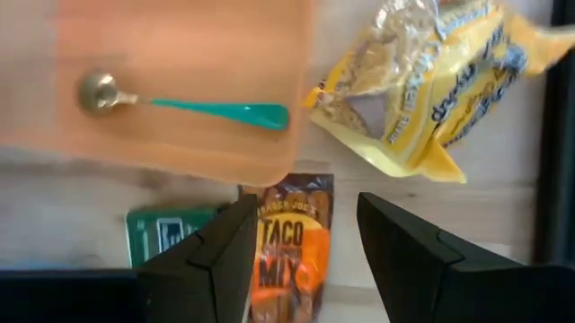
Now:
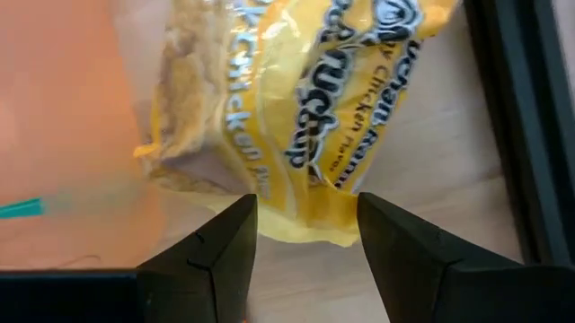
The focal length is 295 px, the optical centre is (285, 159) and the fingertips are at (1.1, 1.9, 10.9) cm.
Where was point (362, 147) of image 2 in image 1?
[467, 126]
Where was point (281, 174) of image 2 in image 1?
[419, 124]
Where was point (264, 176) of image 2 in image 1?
[403, 124]
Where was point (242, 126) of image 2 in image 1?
[416, 87]
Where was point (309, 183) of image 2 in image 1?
[431, 136]
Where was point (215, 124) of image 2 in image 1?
[398, 82]
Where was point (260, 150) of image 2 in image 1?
[415, 105]
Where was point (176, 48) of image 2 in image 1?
[377, 38]
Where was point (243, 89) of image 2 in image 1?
[425, 70]
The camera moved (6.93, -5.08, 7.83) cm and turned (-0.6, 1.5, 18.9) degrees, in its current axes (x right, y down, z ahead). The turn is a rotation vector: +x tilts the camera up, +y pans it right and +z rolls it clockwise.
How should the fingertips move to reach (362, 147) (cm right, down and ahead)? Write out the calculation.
Match in image 1: (467, 126)
Lens distortion: small
Without the rotation = (467, 126) rotated by (0.6, -1.5, -18.9) degrees = (436, 68)
Parallax in y = 68 − 147 = -79 px
Pixels from centre = 68 − 159 = -91 px
Depth = (focal length × move down − pixels from centre × move ahead) / parallax = (295 × (-5.08) − (-91) × 7.83) / (-79) = (-1498.6 − (-712.53)) / (-79) = -786.07 / (-79) = 10.0 cm
Right of the camera = (x − centre x) × depth / focal length = (362 − 285) × 10.0 / 295 = 2.6 cm
Down from the camera = (y − centre y) × depth / focal length = (147 − 159) × 10.0 / 295 = -0.4 cm
Offset = (right, down, depth) − fingertips = (2.6, -0.4, 10.0) − (1.1, 1.9, 10.9) = (1.5, -2.3, -0.9) cm
Would the fingertips close on that exact spot? no
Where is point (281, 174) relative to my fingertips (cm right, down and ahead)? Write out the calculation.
Match in image 1: (419, 124)
Lens distortion: small
Without the rotation = (419, 124) rotated by (0.6, -1.5, -18.9) degrees = (391, 81)
Parallax in x = 391 − 281 = 110 px
Pixels from centre = 391 − 285 = 106 px
Depth = (focal length × move right − pixels from centre × move ahead) / parallax = (295 × 6.93 − 106 × 7.83) / 110 = (2044.35 − 829.98) / 110 = 1214.37 / 110 = 11.0 cm
Right of the camera = (x − centre x) × depth / focal length = (281 − 285) × 11.0 / 295 = -0.1 cm
Down from the camera = (y − centre y) × depth / focal length = (174 − 159) × 11.0 / 295 = 0.6 cm
Offset = (right, down, depth) − fingertips = (-0.1, 0.6, 11.0) − (1.1, 1.9, 10.9) = (-1.2, -1.3, 0.1) cm
Would the fingertips close on that exact spot? maybe
